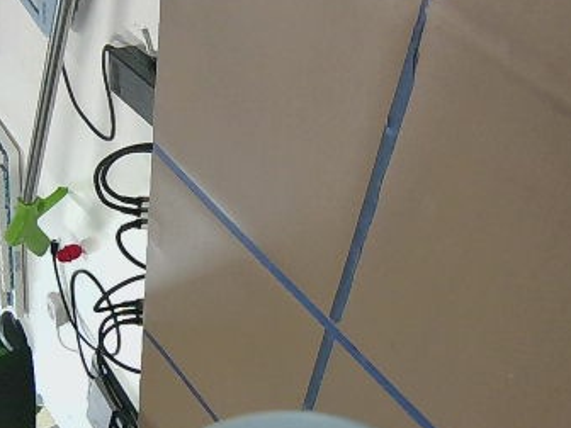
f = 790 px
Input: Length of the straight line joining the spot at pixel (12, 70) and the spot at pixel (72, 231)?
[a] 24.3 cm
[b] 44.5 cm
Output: [a]
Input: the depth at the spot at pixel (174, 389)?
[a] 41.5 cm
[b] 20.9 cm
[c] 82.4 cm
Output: [c]
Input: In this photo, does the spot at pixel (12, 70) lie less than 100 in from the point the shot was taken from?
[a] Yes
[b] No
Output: [a]
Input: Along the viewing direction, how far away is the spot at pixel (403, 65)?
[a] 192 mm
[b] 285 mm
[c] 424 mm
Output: [c]
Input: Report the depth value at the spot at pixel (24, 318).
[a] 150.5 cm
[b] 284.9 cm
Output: [a]
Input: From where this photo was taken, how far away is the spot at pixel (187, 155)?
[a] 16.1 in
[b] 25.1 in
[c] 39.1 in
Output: [b]
